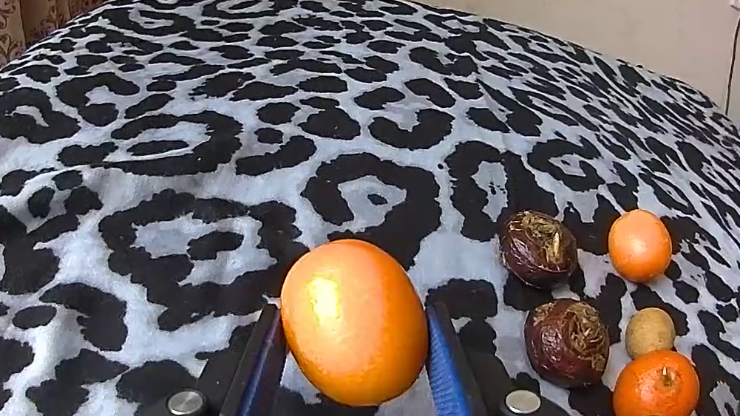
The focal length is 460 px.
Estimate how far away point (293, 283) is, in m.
0.11
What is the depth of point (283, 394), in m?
0.15
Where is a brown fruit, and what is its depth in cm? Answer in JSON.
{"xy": [565, 337], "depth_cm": 16.3}
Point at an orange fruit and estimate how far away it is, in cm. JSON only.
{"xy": [352, 313], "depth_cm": 10.1}
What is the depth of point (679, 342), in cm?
18.9
